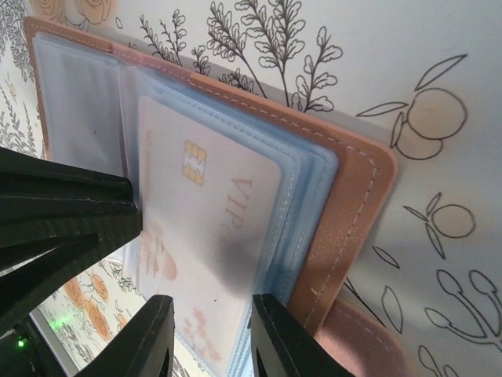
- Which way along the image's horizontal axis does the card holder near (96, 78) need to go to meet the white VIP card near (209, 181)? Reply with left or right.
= right
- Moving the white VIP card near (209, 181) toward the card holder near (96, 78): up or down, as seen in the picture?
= up
